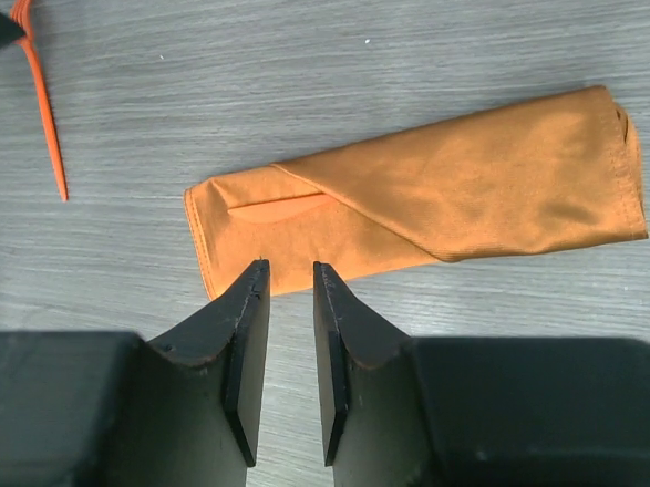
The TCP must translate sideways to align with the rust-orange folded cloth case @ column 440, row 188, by 8 centimetres to the right.
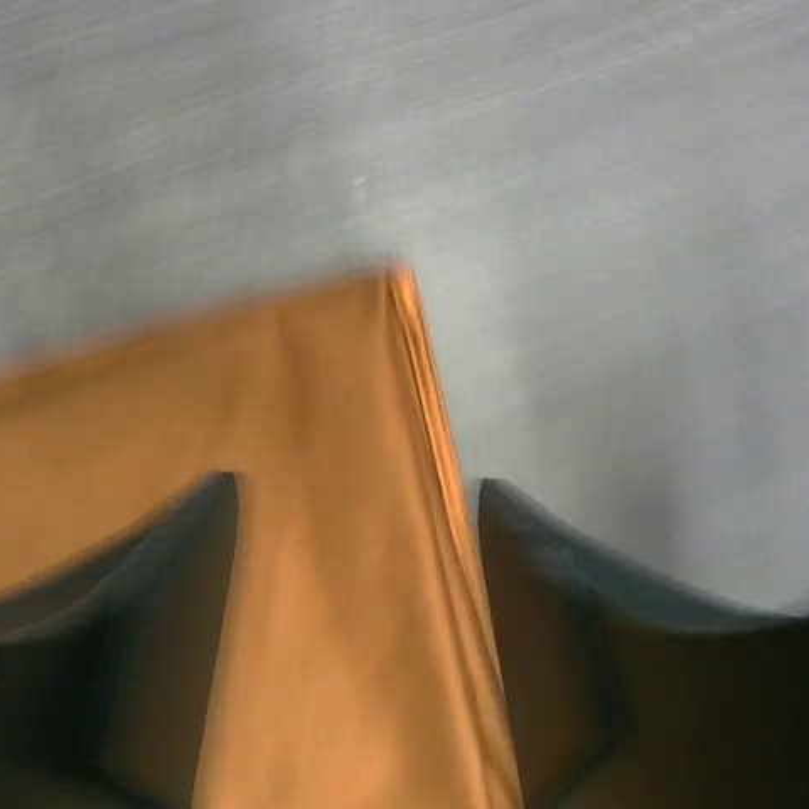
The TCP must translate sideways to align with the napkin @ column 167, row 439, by 6 centimetres to the left.
